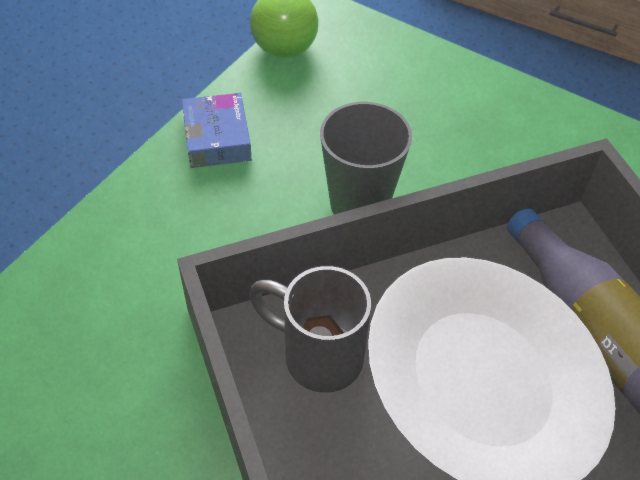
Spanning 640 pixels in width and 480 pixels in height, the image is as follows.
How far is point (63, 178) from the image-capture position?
1.635 meters

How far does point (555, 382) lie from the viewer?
2.020 ft

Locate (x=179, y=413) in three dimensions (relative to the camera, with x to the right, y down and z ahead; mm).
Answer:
(-112, 138, 646)

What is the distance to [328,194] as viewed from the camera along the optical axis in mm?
787

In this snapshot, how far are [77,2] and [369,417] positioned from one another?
1.643m

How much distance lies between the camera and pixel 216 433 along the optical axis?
63.6cm

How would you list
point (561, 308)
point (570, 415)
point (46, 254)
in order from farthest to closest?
1. point (46, 254)
2. point (561, 308)
3. point (570, 415)

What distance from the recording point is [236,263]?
65.9 cm

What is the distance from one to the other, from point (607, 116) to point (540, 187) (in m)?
0.181

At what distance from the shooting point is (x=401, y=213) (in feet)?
2.261

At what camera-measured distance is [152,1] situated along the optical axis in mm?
1986

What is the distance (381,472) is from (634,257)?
305 mm

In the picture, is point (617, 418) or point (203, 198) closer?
point (617, 418)

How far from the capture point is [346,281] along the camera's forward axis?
2.072 feet

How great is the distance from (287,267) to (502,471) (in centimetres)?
24.6

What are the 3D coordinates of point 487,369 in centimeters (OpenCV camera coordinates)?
(12.6, 9.7, 60.8)

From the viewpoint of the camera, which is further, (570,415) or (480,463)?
(570,415)

